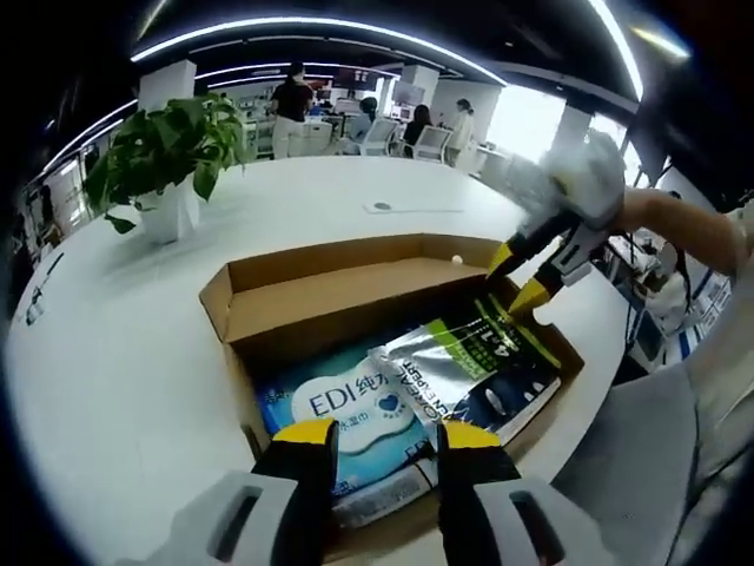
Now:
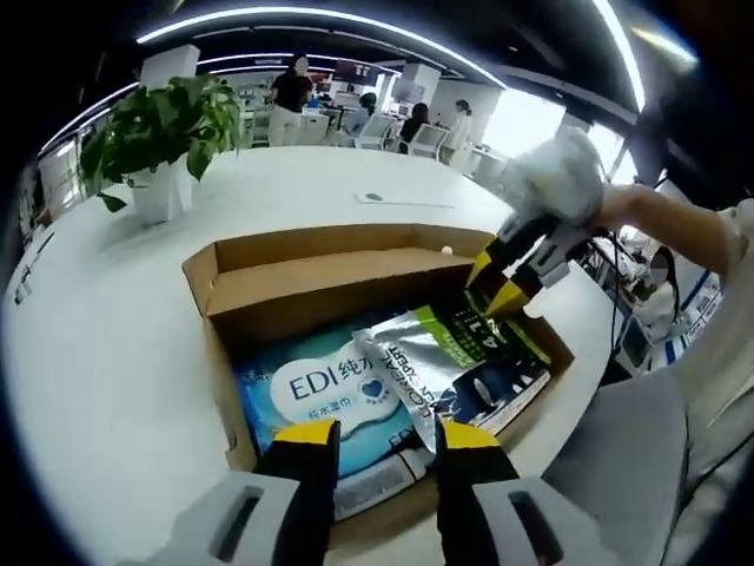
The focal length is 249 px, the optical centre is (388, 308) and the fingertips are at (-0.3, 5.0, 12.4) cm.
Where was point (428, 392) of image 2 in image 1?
[441, 405]
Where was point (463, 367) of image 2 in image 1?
[475, 378]
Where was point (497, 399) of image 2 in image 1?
[509, 408]
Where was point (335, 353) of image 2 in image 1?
[351, 370]
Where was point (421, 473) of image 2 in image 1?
[435, 481]
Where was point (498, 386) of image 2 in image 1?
[510, 395]
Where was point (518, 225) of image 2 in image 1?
[538, 222]
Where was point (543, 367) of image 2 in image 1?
[554, 373]
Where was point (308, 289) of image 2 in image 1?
[323, 311]
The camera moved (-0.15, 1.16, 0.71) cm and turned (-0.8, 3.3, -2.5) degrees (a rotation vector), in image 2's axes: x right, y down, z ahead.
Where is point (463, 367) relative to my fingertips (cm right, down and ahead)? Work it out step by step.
In image 1: (475, 378)
Lens distortion: small
Corrected for the turn = (475, 378) rotated by (0.8, -3.3, 2.5) degrees = (456, 376)
Parallax in y = 376 − 367 = 9 px, too small to triangulate
Estimated depth ≈ 19.2 cm
Right of the camera ≈ 6.1 cm
Down from the camera ≈ 4.8 cm
From the fingertips = (right, down, depth) − fingertips = (6.1, 4.8, 19.2) − (-0.3, 5.0, 12.4) = (6.4, -0.2, 6.8) cm
Would the fingertips close on that exact spot? no
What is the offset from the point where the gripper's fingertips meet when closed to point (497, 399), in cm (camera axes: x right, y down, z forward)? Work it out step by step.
In image 1: (509, 408)
Lens distortion: too large to triangulate
Estimated depth ≈ 17.4 cm
Right of the camera ≈ 8.6 cm
Down from the camera ≈ 7.2 cm
From the fingertips = (right, down, depth) − fingertips = (8.6, 7.2, 17.4) − (-0.3, 5.0, 12.4) = (8.9, 2.2, 5.0) cm
Would the fingertips close on that exact spot? no
